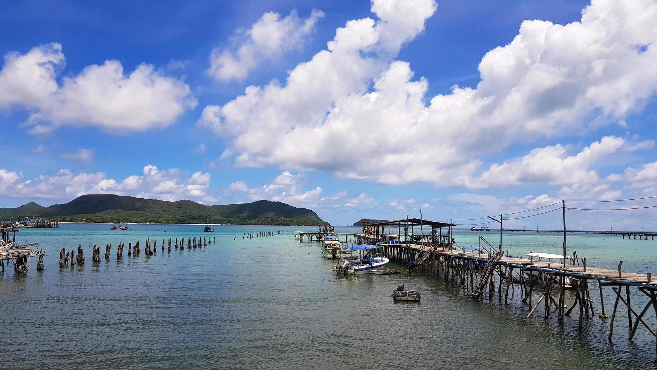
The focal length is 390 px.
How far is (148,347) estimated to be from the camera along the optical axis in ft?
65.2

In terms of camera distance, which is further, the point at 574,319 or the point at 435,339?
the point at 574,319

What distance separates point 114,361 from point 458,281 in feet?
117

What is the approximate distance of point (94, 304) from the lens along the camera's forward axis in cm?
2836

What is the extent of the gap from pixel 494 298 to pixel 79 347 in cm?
3033

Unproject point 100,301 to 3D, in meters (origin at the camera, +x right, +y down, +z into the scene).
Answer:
(-17.36, 8.88, 29.38)

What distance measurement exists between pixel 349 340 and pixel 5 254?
4175 centimetres

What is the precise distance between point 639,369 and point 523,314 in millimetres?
9818

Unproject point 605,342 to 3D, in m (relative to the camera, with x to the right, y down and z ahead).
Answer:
(15.43, 8.79, 21.48)

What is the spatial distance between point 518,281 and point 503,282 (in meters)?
2.61

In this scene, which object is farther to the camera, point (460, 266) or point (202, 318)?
point (460, 266)

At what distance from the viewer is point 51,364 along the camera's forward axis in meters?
17.6

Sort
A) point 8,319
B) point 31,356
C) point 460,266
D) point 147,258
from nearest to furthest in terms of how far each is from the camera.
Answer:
1. point 31,356
2. point 8,319
3. point 460,266
4. point 147,258

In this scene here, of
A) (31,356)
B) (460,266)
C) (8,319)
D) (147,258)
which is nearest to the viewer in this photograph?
(31,356)

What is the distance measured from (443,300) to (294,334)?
50.9 ft

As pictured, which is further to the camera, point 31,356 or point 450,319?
point 450,319

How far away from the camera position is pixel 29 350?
19062 millimetres

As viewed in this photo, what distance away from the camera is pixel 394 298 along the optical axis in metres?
31.6

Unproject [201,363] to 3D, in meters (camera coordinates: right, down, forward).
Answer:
(-6.01, 8.40, 18.19)

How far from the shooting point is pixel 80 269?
150 ft

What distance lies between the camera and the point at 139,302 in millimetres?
29500

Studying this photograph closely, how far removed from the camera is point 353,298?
3250cm

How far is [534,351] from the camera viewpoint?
1998 cm
